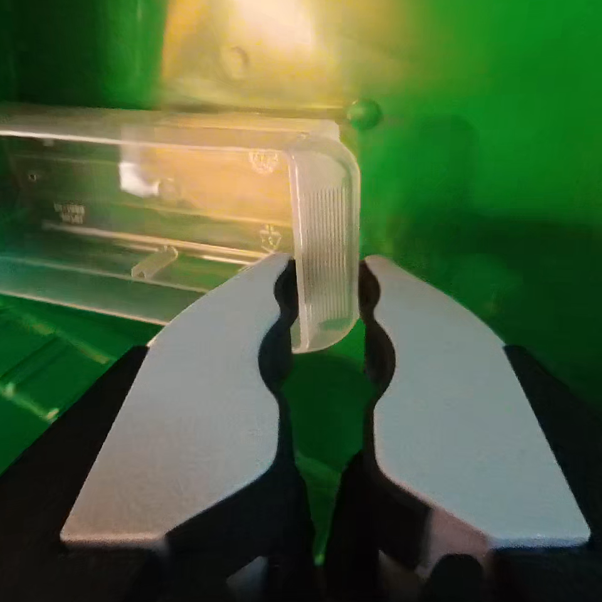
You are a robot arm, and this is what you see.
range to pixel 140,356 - 9.4 cm
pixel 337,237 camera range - 12.7 cm
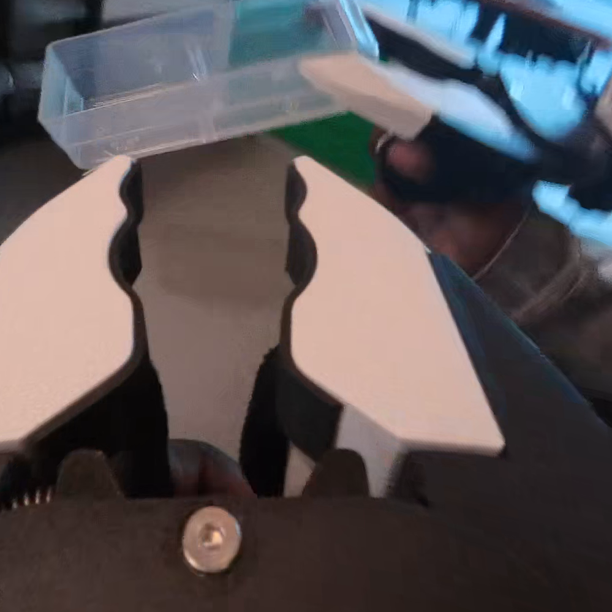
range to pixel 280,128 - 45.7 cm
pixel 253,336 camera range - 29.2 cm
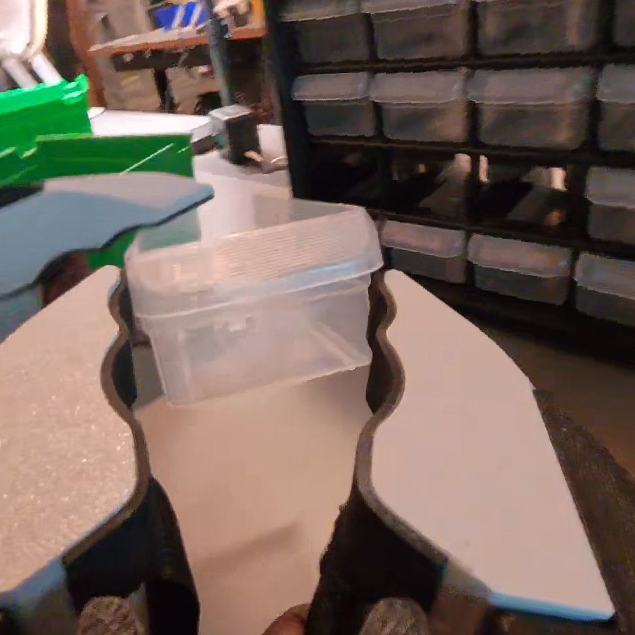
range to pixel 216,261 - 12.1 cm
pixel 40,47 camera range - 100.4 cm
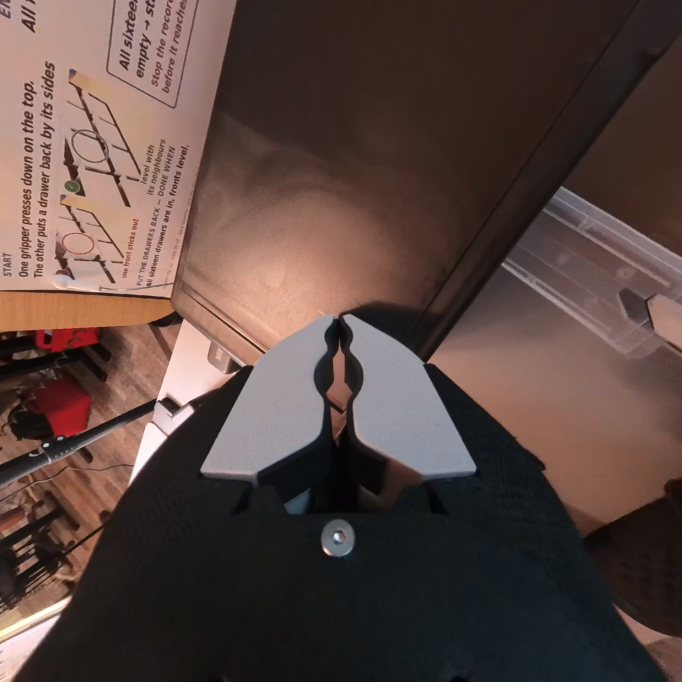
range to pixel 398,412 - 7.8 cm
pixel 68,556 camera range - 314.5 cm
